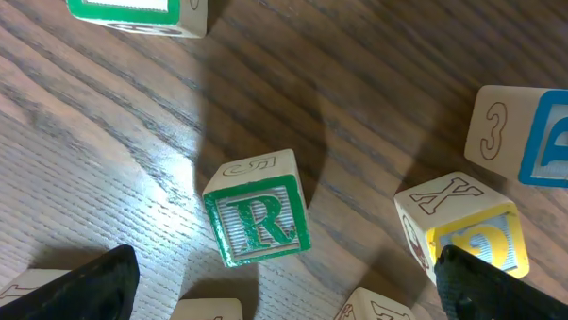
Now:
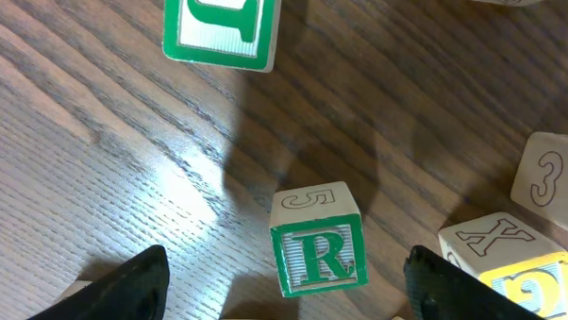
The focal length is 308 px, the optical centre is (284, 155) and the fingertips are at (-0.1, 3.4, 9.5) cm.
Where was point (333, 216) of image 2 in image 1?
[267, 178]
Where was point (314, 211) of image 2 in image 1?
[250, 176]
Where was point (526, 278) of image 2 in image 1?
[474, 233]
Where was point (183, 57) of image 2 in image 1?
[90, 15]
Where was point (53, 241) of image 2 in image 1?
out of view
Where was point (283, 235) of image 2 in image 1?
[218, 202]
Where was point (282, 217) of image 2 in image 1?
[218, 183]
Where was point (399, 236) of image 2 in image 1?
[354, 203]
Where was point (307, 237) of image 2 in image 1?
[243, 202]
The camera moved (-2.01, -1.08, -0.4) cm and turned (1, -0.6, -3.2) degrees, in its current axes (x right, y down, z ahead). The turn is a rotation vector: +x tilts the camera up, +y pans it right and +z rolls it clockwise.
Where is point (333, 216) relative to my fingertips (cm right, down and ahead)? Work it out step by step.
Match in image 1: (267, 178)
Lens distortion: small
Corrected for the turn = (267, 178) rotated by (-1, 0.6, 3.2) degrees = (269, 183)
Shift in x = 269 - 333 = -64 px
Pixels from centre = 269 - 284 = -15 px
Depth = (focal length × move right - pixels from centre × move ahead) / shift = (308 × (-2.01) - (-15) × (-0.4)) / (-64) = (-619.08 - 6) / (-64) = -625.08 / (-64) = 9.8 cm
Right of the camera = (x - centre x) × depth / focal length = (333 - 284) × 9.8 / 308 = 1.6 cm
Down from the camera = (y - centre y) × depth / focal length = (216 - 155) × 9.8 / 308 = 1.9 cm
Offset = (right, down, depth) - fingertips = (1.6, 1.9, 9.8) - (-0.1, 3.4, 9.5) = (1.7, -1.5, 0.3) cm
Between the fingers? maybe
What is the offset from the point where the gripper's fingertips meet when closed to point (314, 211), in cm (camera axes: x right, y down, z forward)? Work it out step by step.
Match in image 1: (250, 176)
Lens distortion: small
Corrected for the turn = (250, 176) rotated by (-1, 0.6, 3.2) degrees = (252, 180)
Shift in x = 252 - 314 = -62 px
Pixels from centre = 252 - 284 = -32 px
Depth = (focal length × move right - pixels from centre × move ahead) / shift = (308 × (-2.01) - (-32) × (-0.4)) / (-62) = (-619.08 - 12.8) / (-62) = -631.88 / (-62) = 10.2 cm
Right of the camera = (x - centre x) × depth / focal length = (314 - 284) × 10.2 / 308 = 1.0 cm
Down from the camera = (y - centre y) × depth / focal length = (211 - 155) × 10.2 / 308 = 1.9 cm
Offset = (right, down, depth) - fingertips = (1.0, 1.9, 10.2) - (-0.1, 3.4, 9.5) = (1.1, -1.5, 0.7) cm
Between the fingers? maybe
